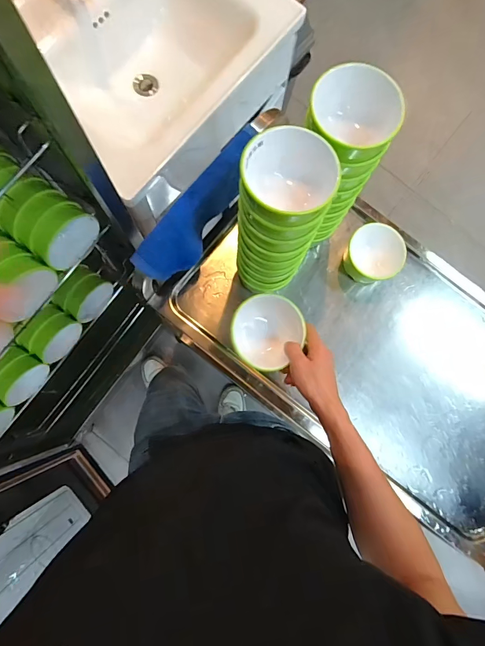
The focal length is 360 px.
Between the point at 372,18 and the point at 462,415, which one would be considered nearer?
the point at 462,415

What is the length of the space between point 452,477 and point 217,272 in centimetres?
59.0

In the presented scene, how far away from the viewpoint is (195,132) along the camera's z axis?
0.731 metres

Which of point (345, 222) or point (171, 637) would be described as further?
point (345, 222)

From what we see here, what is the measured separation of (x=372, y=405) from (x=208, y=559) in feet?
1.305

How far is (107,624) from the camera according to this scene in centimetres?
41.8

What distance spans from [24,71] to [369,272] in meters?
0.613

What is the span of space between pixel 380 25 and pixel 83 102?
5.275 ft

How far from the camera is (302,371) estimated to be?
488 mm

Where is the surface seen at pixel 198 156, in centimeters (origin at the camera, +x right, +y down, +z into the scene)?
(-9.2, -35.0, 77.4)

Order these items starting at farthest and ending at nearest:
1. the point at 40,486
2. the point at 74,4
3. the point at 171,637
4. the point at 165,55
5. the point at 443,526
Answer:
1. the point at 40,486
2. the point at 165,55
3. the point at 74,4
4. the point at 443,526
5. the point at 171,637

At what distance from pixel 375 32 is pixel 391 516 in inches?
82.57

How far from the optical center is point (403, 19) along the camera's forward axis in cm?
174.4

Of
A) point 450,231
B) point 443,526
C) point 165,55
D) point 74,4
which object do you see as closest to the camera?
point 443,526

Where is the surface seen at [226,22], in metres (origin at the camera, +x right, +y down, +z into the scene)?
(-0.034, -0.661, 0.811)

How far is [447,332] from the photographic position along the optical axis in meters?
0.712

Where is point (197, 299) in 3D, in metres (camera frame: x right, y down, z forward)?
(-0.089, -0.045, 0.721)

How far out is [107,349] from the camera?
3.464 ft

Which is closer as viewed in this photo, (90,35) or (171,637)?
(171,637)

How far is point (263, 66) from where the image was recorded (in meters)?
0.791

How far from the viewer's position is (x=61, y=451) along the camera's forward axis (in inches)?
42.77

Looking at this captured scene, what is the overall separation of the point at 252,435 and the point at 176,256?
0.320 m

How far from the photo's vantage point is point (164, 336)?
131.0 centimetres
